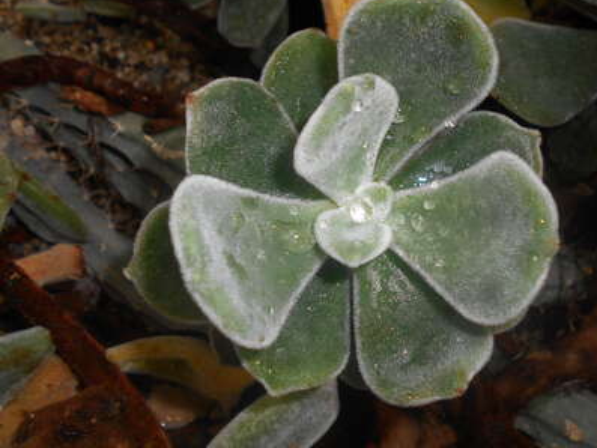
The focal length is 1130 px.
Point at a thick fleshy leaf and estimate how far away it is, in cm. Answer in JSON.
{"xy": [420, 62], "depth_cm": 23.6}
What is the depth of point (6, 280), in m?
0.280
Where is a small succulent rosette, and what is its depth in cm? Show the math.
Location: (357, 206)
Opposite edges: (227, 336), (495, 71)
Apparent span = √((495 - 227)² + (336 - 71)²) = 377 px
Actual span ≈ 7.8 cm
Depth = focal length × actual span / apparent span = 1130 × 7.8 / 377 = 23.4 cm
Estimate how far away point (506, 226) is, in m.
0.223
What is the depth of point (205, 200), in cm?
20.9
